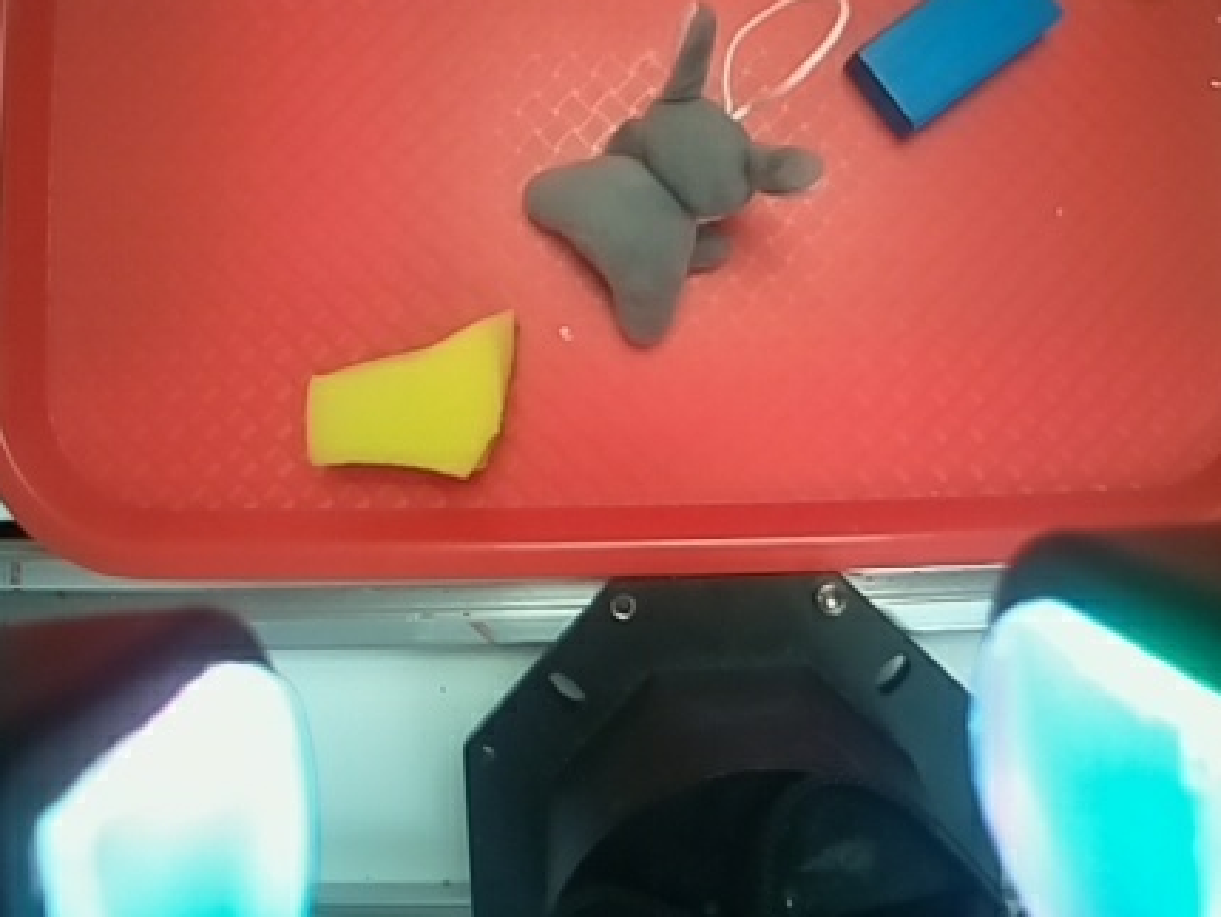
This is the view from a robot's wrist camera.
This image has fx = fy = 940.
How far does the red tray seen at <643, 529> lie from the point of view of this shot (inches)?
10.6 in.

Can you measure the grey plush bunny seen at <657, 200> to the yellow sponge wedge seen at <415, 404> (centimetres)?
8.6 cm.

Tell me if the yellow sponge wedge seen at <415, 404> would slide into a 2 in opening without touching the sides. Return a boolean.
True

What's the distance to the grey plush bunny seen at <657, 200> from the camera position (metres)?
0.252 m.

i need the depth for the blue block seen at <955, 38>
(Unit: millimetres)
274 mm.

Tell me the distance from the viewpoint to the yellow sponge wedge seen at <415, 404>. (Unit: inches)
10.1 in.

